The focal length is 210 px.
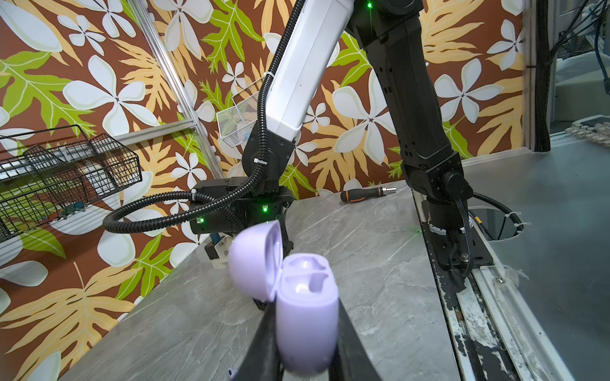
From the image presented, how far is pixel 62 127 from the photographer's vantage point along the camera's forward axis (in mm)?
505

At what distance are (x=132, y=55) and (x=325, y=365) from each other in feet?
3.220

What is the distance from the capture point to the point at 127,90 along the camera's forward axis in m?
0.677

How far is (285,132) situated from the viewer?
0.883 ft

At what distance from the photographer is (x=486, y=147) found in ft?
1.940

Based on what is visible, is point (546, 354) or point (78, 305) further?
point (78, 305)

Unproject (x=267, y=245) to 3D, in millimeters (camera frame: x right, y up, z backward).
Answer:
(-13, -19, -77)

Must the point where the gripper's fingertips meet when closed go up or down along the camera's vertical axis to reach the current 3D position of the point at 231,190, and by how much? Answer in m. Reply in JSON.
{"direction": "up", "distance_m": 0.047}

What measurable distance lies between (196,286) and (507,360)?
58.8 cm

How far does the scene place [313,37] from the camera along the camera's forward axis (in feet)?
0.804

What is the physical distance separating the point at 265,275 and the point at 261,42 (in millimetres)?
760

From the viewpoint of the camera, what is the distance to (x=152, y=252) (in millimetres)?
663

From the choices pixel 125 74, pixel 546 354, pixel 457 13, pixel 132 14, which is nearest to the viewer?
pixel 546 354

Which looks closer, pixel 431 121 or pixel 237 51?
pixel 431 121

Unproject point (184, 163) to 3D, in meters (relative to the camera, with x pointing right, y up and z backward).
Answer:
(-0.453, 0.090, -0.819)

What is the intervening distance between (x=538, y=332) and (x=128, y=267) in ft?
2.752

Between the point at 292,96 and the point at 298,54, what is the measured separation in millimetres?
43

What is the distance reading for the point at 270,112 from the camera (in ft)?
0.861

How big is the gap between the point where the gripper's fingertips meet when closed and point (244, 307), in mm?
391

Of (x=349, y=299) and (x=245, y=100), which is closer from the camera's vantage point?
(x=349, y=299)

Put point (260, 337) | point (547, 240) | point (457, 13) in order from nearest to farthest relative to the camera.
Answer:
point (260, 337) < point (547, 240) < point (457, 13)

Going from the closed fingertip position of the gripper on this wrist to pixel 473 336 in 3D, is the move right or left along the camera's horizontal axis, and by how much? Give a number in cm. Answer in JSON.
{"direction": "right", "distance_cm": 20.3}

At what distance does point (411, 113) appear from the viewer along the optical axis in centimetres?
28.6

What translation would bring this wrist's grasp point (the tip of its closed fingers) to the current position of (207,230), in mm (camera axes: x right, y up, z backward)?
(-132, -3, -199)

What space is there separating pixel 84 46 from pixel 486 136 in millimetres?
1129

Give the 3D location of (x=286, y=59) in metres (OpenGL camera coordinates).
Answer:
(-0.020, 0.140, -0.250)

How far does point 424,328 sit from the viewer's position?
283 millimetres
